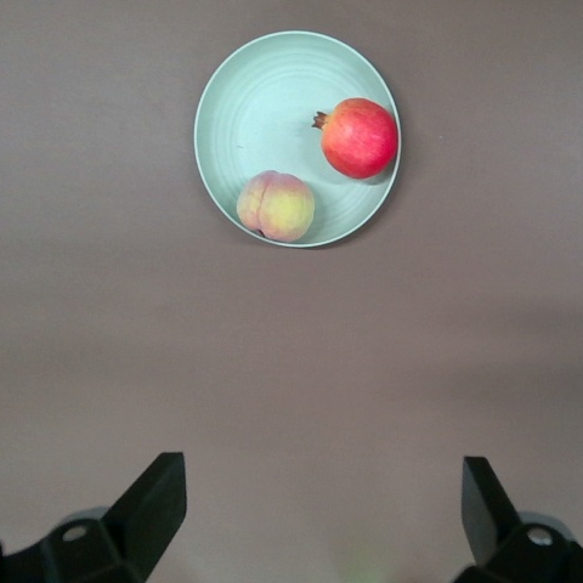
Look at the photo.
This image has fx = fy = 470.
1. Is the fruit at <360, 139> to the gripper's left or to its right?
right
2. What forward advance puts the fingertips level with the fruit at <360, 139>?
32.2 cm
